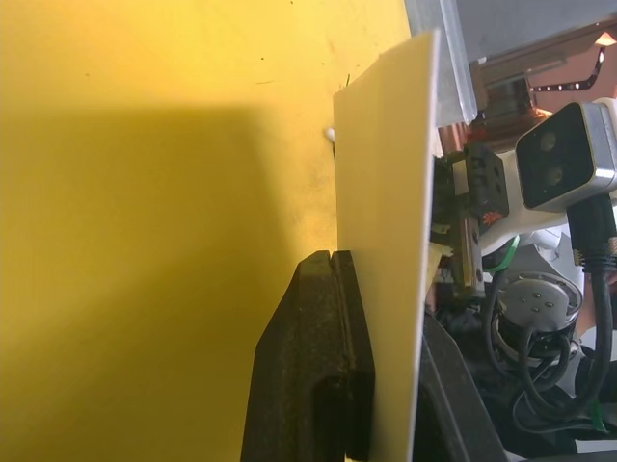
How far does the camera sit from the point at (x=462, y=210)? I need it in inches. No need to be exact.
8

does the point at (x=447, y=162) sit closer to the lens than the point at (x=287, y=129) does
Nope.

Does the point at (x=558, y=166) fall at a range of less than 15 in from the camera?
Yep.

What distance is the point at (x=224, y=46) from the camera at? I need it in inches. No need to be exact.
5

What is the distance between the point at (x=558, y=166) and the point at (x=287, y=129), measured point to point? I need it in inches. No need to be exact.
5

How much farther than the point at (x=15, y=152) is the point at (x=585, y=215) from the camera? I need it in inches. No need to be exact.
5

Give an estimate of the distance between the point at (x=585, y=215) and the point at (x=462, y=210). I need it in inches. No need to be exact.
2

